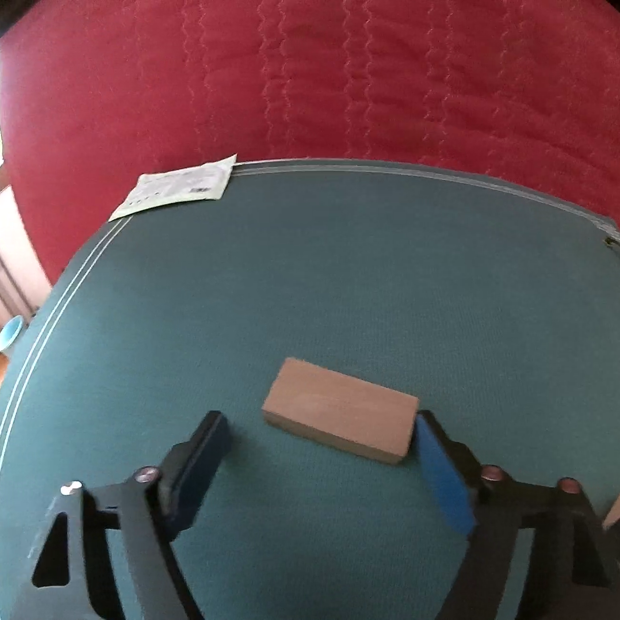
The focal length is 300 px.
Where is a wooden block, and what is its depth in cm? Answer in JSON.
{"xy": [350, 414], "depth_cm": 11.1}
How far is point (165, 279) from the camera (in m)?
0.19
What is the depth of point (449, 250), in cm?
20.3
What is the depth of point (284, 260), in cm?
19.4
